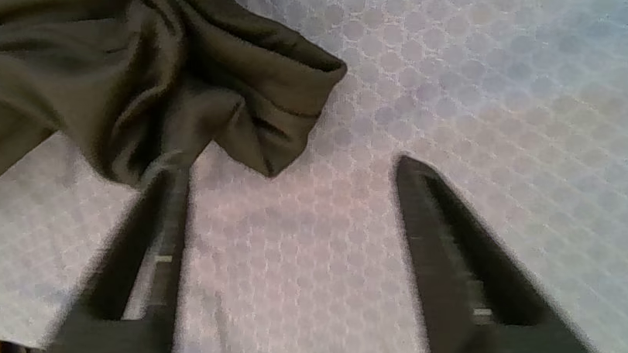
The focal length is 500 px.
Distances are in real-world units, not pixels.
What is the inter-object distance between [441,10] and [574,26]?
3.7 centimetres

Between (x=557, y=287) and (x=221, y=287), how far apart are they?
0.127 meters

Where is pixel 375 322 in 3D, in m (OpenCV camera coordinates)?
(0.023, 0.057, 0.201)

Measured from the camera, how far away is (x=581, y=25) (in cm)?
15.3

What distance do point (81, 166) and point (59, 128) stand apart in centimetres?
6.2

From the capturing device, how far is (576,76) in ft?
0.513

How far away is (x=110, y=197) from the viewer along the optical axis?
0.686ft

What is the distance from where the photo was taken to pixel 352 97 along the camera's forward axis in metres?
0.175

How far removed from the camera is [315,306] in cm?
20.5

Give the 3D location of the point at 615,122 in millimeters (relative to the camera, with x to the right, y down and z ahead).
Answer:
(87, -16, 157)

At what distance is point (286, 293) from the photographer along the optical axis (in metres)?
0.206

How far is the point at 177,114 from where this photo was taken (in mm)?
153

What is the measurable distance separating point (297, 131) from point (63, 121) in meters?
0.074

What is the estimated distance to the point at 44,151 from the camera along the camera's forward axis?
20.9cm

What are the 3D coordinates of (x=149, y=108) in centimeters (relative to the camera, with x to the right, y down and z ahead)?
(-5.2, -2.2, 15.3)

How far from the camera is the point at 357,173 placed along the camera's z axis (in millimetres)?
182

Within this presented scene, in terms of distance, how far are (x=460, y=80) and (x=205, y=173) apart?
0.100 meters

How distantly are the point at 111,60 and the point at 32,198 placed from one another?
112mm
